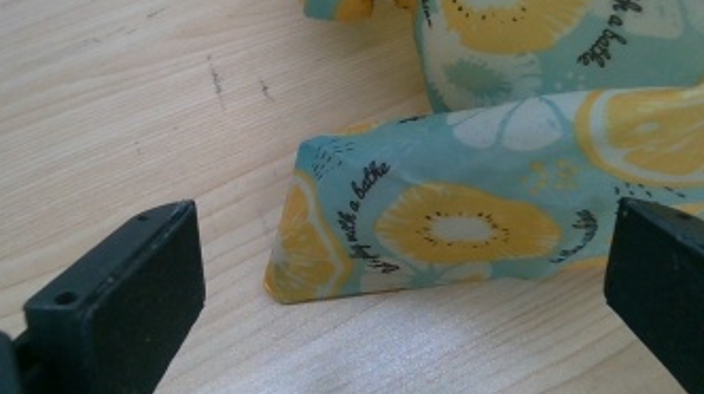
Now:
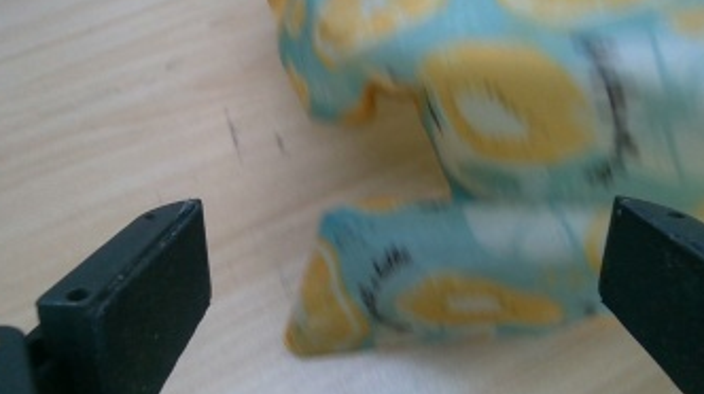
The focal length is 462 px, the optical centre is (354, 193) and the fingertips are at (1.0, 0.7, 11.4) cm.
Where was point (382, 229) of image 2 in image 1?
[361, 148]
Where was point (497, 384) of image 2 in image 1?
[494, 330]
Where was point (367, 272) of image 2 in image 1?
[346, 195]
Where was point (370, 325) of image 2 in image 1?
[353, 265]
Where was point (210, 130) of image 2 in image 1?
[192, 78]
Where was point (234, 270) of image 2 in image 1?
[214, 218]
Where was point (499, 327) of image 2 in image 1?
[495, 268]
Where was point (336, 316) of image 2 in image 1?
[316, 256]
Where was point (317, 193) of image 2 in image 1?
[302, 138]
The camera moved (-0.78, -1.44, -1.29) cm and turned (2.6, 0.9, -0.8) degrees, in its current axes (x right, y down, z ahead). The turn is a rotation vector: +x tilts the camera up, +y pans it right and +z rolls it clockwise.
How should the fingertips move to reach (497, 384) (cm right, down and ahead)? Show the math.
Same point in image 1: (494, 330)
Lens distortion: small
Without the rotation = (494, 330) rotated by (-2.6, -0.9, 0.8) degrees = (486, 354)
Disparity in y = 354 - 384 = -30 px
Pixels from centre = 354 - 193 = 161 px
Depth = (focal length * move down - pixels from centre * move ahead) / disparity = (462 * (-1.44) - 161 * (-1.29)) / (-30) = (-665.28 - (-207.69)) / (-30) = -457.59 / (-30) = 15.3 cm
Right of the camera = (x - centre x) * depth / focal length = (497 - 354) * 15.3 / 462 = 4.7 cm
Down from the camera = (y - centre y) * depth / focal length = (384 - 193) * 15.3 / 462 = 6.3 cm
From the fingertips = (right, down, depth) - fingertips = (4.7, 6.3, 15.3) - (1.0, 0.7, 11.4) = (3.7, 5.6, 3.9) cm
Between the fingers? no
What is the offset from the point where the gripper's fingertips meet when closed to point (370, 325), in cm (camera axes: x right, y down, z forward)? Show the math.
Same point in image 1: (353, 265)
Lens distortion: small
Without the rotation = (353, 265) rotated by (-2.6, -0.9, 0.8) degrees = (345, 287)
Disparity in y = 287 - 325 = -38 px
Pixels from centre = 287 - 193 = 94 px
Depth = (focal length * move down - pixels from centre * move ahead) / disparity = (462 * (-1.44) - 94 * (-1.29)) / (-38) = (-665.28 - (-121.26)) / (-38) = -544.02 / (-38) = 14.3 cm
Right of the camera = (x - centre x) * depth / focal length = (370 - 354) * 14.3 / 462 = 0.5 cm
Down from the camera = (y - centre y) * depth / focal length = (325 - 193) * 14.3 / 462 = 4.1 cm
From the fingertips = (right, down, depth) - fingertips = (0.5, 4.1, 14.3) - (1.0, 0.7, 11.4) = (-0.5, 3.4, 2.9) cm
Between the fingers? no
